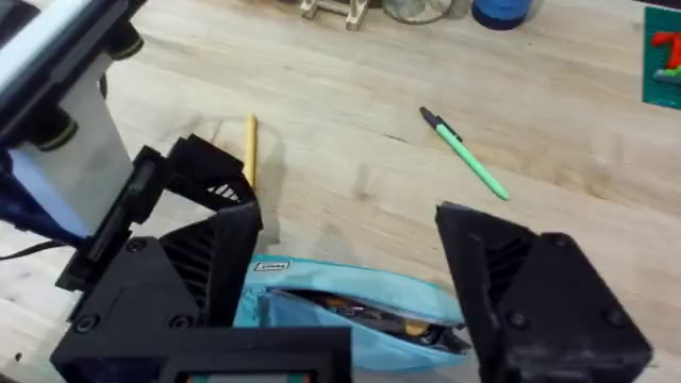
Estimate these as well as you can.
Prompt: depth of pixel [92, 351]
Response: 99 millimeters

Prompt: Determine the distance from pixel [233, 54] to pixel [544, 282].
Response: 504 millimeters

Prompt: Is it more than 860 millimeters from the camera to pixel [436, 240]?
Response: Nope

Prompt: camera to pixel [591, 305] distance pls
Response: 112 millimeters

